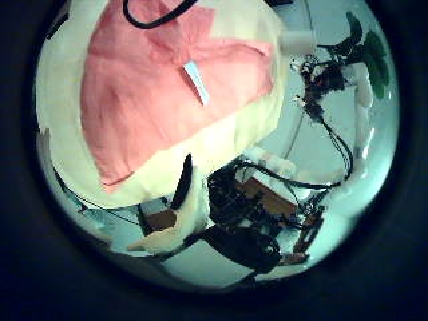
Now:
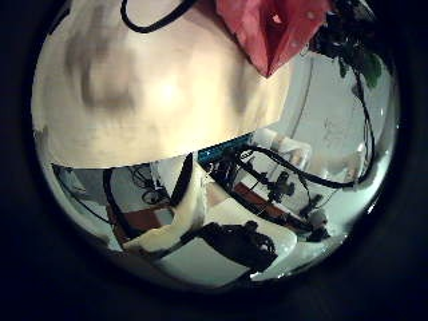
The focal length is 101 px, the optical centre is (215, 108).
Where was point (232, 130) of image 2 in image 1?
[212, 167]
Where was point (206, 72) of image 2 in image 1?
[174, 156]
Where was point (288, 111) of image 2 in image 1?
[291, 109]
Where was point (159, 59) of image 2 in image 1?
[144, 165]
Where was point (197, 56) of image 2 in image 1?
[163, 154]
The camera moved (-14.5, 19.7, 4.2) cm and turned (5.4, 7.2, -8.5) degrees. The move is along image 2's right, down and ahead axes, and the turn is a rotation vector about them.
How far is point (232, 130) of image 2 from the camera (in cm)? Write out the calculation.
Match in image 1: (212, 167)
Lens distortion: too large to triangulate
Depth ~ 29.7 cm
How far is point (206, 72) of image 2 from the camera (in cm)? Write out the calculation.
Match in image 1: (174, 156)
Lens distortion: too large to triangulate
Depth ~ 17.5 cm
